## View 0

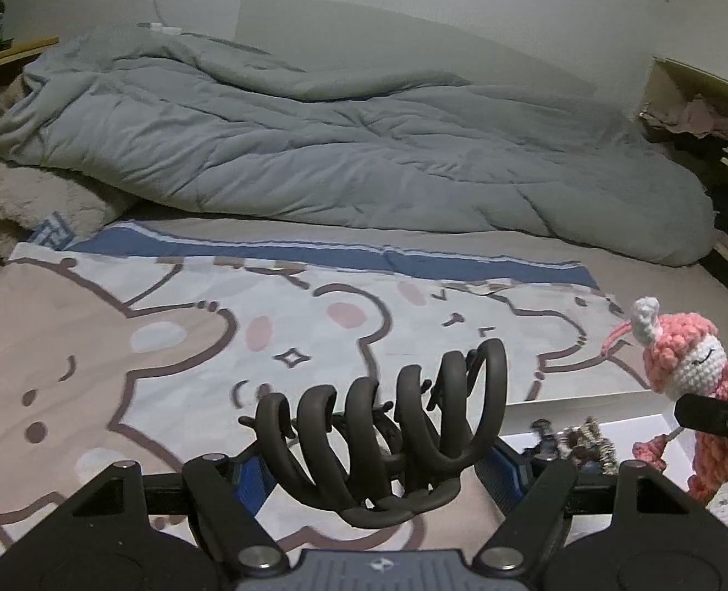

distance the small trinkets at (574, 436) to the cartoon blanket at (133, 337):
18.0 inches
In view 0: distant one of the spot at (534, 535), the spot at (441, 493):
The spot at (441, 493)
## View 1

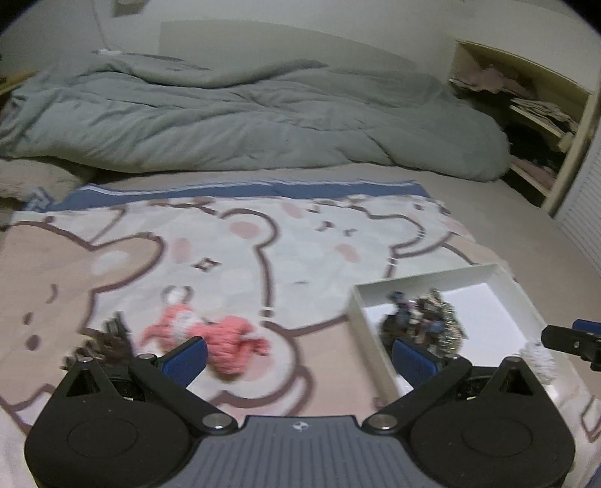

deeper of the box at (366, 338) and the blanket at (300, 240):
The blanket
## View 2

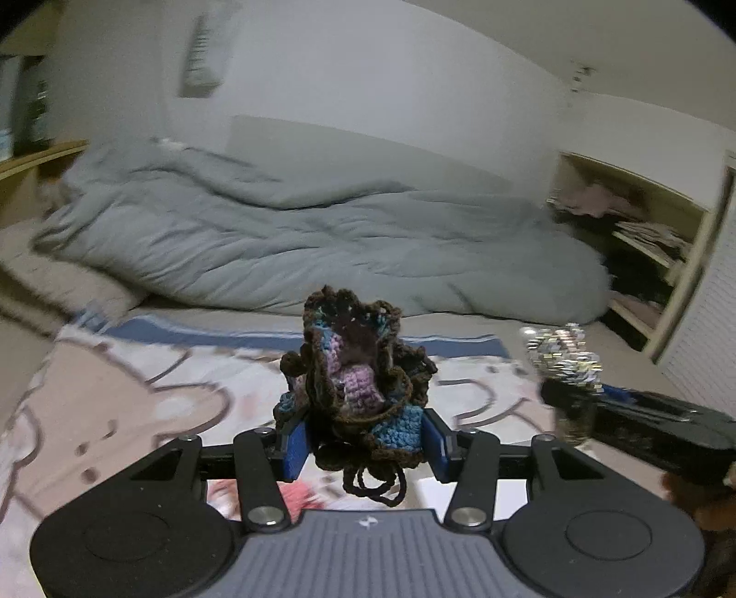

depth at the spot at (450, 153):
47.2 inches
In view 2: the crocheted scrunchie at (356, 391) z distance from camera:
5.1 inches
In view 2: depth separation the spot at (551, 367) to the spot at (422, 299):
26.3 inches
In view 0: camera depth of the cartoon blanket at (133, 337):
15.7 inches
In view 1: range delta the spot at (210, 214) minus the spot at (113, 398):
15.2 inches
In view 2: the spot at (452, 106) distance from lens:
42.7 inches
